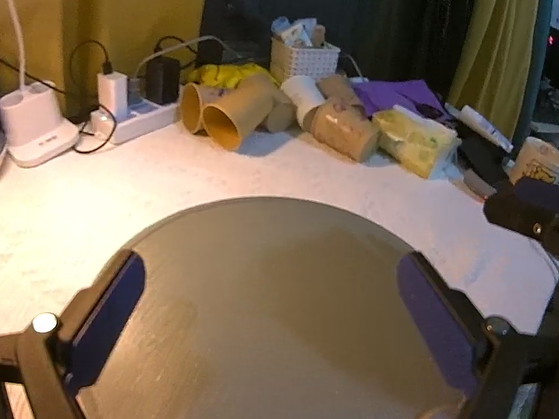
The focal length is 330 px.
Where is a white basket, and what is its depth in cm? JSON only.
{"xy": [290, 62], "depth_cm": 52.7}
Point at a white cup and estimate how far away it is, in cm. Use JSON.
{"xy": [540, 161], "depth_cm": 37.1}
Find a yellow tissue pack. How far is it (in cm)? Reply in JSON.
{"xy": [421, 144], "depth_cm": 41.8}
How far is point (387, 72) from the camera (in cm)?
115.4
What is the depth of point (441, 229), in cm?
34.0
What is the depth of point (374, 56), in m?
1.058
